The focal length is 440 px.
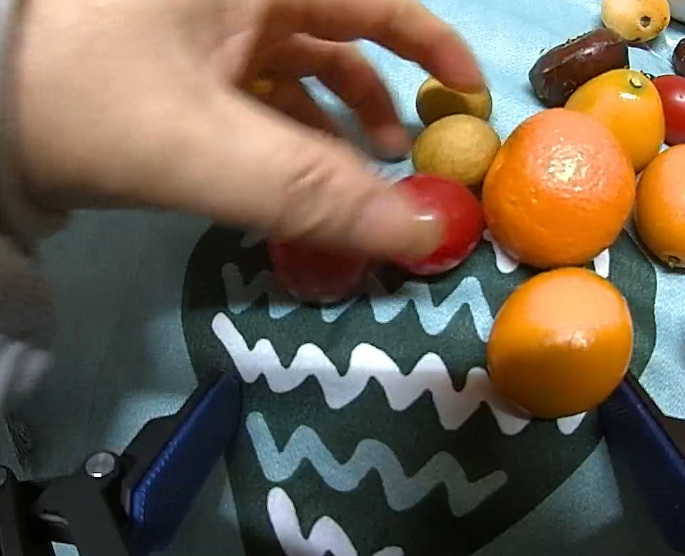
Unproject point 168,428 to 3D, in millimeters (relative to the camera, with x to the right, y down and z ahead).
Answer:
(-40, 33, 89)

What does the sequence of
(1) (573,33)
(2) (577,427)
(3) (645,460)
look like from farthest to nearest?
(1) (573,33), (2) (577,427), (3) (645,460)

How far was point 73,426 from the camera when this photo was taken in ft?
0.393

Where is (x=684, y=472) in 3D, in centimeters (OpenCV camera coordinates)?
(6.1, 3.9, 5.8)

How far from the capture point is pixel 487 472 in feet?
0.317

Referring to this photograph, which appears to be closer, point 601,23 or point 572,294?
point 572,294

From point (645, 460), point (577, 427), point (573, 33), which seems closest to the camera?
point (645, 460)

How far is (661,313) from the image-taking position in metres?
0.108

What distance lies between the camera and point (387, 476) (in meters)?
0.101

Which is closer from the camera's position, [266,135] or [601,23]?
[266,135]

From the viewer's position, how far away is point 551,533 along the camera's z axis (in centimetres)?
8.5

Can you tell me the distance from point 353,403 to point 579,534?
68 mm

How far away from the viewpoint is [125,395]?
0.123 meters

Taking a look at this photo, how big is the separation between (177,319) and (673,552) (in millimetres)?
157

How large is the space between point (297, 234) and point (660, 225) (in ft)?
0.331

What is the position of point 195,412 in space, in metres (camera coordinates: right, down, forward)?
(-0.035, 0.031, 0.095)

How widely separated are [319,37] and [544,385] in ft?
0.347

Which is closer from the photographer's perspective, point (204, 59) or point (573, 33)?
point (204, 59)

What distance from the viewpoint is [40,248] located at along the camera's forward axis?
0.158 meters

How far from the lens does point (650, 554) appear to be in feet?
0.246

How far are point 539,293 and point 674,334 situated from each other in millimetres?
58

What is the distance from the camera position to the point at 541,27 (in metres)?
0.177

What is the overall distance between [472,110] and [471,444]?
4.17 inches
